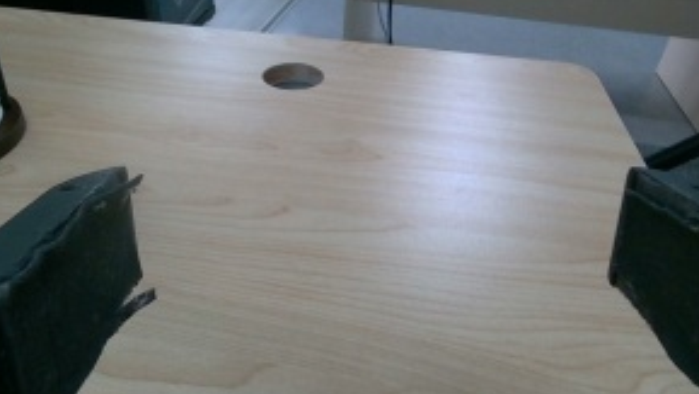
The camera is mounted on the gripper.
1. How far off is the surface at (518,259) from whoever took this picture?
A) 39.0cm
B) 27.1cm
B) 27.1cm
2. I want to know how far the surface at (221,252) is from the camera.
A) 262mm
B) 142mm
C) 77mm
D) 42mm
A) 262mm
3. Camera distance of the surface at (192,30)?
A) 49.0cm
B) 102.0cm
A) 49.0cm
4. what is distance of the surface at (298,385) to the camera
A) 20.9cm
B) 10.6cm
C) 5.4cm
A) 20.9cm
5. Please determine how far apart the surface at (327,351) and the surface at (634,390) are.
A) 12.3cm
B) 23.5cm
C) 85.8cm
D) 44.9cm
A) 12.3cm
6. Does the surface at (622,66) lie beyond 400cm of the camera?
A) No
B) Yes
A) No
